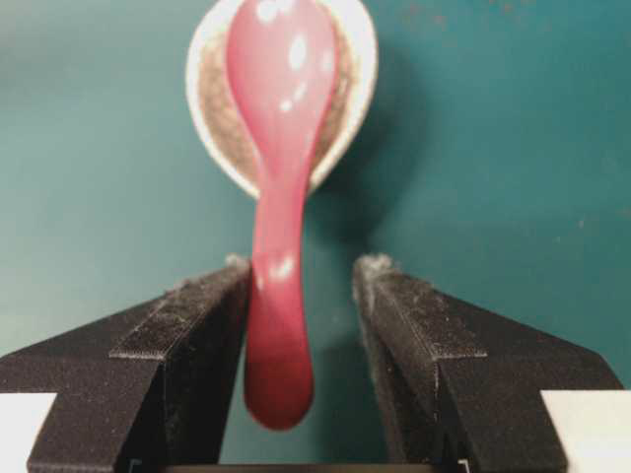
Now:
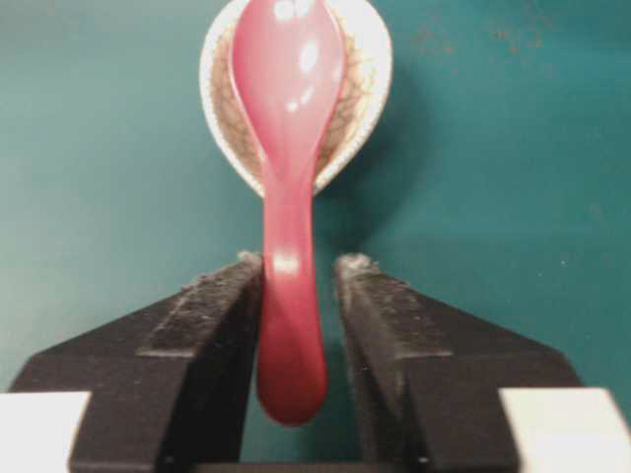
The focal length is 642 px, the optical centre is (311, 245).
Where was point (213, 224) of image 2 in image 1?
[214, 234]
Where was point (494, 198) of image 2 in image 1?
[500, 172]
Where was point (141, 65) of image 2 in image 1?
[131, 82]
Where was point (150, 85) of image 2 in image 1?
[141, 101]
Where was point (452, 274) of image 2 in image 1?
[461, 258]
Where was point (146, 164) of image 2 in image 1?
[144, 182]
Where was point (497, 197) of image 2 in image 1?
[503, 171]
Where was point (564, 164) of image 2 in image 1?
[572, 126]
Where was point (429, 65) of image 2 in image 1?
[420, 41]
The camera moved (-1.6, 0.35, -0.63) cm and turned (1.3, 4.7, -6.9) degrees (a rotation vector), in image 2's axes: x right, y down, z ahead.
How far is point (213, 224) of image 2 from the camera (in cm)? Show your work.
Match in image 1: (214, 234)
Lens distortion: small
Without the rotation = (214, 234) rotated by (-1.3, -4.7, 6.9) degrees = (161, 234)
Shift in x = 161 - 213 = -52 px
Pixels from centre = 161 - 311 = -150 px
Depth = (focal length * move right - pixels from centre * move ahead) / shift = (642 * (-1.6) - (-150) * (-0.63)) / (-52) = (-1027.2 - 94.5) / (-52) = -1121.7 / (-52) = 21.6 cm
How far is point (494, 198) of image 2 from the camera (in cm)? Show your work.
Match in image 1: (500, 172)
Lens distortion: small
Without the rotation = (500, 172) rotated by (-1.3, -4.7, 6.9) degrees = (450, 208)
Shift in x = 450 - 494 = -44 px
Pixels from centre = 450 - 311 = 139 px
Depth = (focal length * move right - pixels from centre * move ahead) / shift = (642 * (-1.6) - 139 * (-0.63)) / (-44) = (-1027.2 - (-87.57)) / (-44) = -939.63 / (-44) = 21.4 cm
